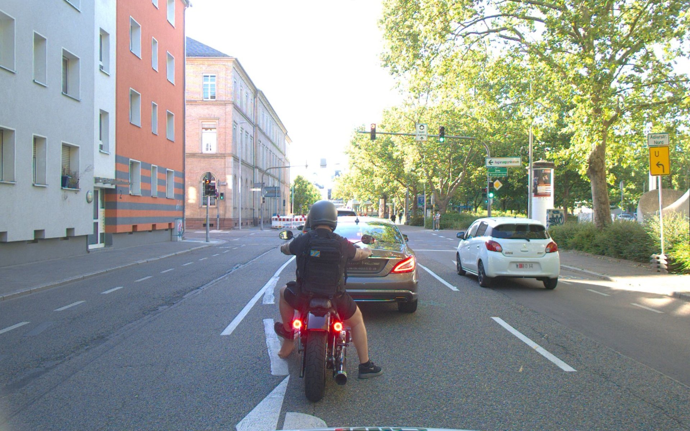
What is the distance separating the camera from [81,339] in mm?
7248

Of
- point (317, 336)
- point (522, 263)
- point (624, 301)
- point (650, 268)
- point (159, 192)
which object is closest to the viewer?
point (317, 336)

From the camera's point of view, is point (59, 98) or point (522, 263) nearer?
point (522, 263)

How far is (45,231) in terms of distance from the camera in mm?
16625

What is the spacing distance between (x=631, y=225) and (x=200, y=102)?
1487 inches

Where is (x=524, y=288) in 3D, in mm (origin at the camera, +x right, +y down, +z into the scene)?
(3633, 1531, 12101)

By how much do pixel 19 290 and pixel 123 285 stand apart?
2009mm

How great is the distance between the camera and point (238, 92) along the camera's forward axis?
168ft

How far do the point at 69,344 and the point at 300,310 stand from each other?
3.33m

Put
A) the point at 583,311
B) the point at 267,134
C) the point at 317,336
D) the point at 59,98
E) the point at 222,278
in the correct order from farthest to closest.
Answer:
1. the point at 267,134
2. the point at 59,98
3. the point at 222,278
4. the point at 583,311
5. the point at 317,336

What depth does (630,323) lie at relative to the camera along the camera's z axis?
839 centimetres

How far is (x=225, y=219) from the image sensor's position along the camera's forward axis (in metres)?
48.3

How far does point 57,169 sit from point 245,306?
10.8m

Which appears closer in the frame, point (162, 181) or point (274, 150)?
point (162, 181)

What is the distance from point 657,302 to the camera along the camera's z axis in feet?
34.6

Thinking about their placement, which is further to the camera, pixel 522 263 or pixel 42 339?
pixel 522 263

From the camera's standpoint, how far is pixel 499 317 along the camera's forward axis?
8.63 meters

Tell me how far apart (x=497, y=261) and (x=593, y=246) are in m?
10.5

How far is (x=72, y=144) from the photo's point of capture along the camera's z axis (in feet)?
59.8

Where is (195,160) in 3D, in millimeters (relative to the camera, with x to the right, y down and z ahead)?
(-12896, -4094, 48202)

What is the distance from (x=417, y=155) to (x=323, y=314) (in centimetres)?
5120

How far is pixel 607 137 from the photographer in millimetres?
23543

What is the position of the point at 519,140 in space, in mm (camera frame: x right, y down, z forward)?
(14892, -6022, 51193)
